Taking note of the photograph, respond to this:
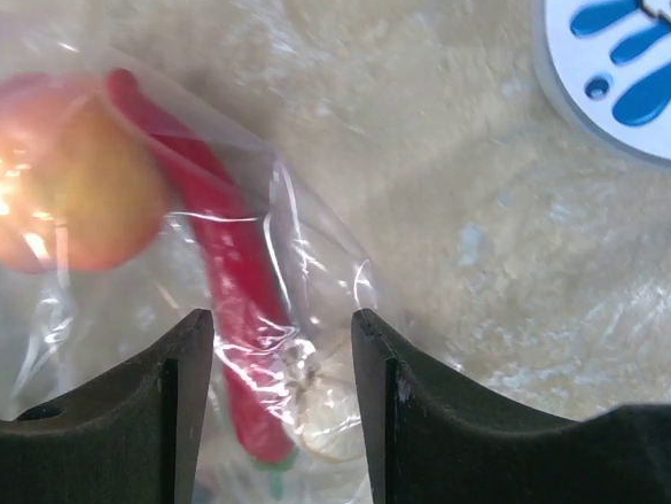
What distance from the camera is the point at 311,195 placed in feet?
0.624

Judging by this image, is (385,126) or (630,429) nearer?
(630,429)

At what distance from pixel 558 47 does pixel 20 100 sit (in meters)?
0.173

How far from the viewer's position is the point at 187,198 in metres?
0.180

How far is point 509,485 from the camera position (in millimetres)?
53

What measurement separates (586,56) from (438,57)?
0.259ft

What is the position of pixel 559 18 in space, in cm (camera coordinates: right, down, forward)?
(3.8, -4.0, 9.0)

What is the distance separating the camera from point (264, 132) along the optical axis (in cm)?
19.0

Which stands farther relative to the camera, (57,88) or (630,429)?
(57,88)

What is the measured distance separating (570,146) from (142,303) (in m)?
0.182

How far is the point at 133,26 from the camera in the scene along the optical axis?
0.197m

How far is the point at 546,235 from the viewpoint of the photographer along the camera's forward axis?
0.167 m

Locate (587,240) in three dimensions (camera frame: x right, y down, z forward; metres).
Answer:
(0.079, -0.003, 0.163)

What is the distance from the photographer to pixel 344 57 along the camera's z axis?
172 millimetres

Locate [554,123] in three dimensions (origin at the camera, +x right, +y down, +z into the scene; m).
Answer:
(0.066, -0.039, 0.158)

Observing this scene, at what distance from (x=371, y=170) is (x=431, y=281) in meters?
0.046

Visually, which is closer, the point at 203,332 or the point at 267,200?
the point at 203,332

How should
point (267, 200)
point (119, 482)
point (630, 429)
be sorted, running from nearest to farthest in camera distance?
1. point (630, 429)
2. point (119, 482)
3. point (267, 200)

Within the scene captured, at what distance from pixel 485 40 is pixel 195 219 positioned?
0.114 meters

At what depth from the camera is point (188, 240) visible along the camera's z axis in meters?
0.196

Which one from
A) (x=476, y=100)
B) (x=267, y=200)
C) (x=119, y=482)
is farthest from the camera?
(x=267, y=200)

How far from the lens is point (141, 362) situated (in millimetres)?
97

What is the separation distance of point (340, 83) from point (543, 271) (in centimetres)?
9.4
